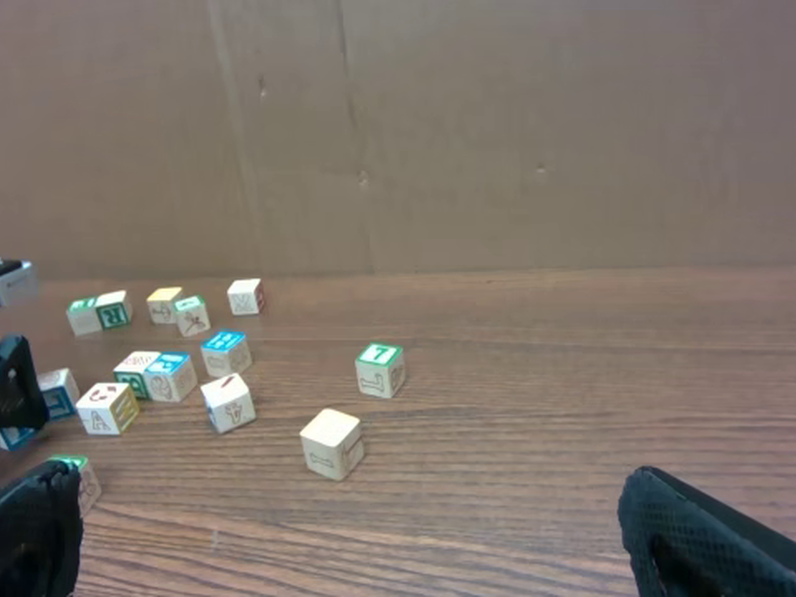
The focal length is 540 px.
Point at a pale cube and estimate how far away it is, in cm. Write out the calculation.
Pixel: (330, 436)
Edges: (310, 467), (358, 419)
Apparent size = sqrt((358 - 310)^2 + (467 - 419)^2) = 68 px
Physical size ≈ 4.6 cm
Distance = focal length * physical size / apparent size = 540 * 4.6 / 68 = 36.5 cm
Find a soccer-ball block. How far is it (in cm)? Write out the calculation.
Pixel: (378, 364)
Edges: (380, 344), (380, 397)
Apparent size = 397 - 344 = 53 px
Physical size ≈ 4.2 cm
Distance = focal length * physical size / apparent size = 540 * 4.2 / 53 = 42.8 cm
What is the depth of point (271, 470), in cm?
36.8
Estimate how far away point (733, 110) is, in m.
0.49
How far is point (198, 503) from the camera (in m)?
0.35
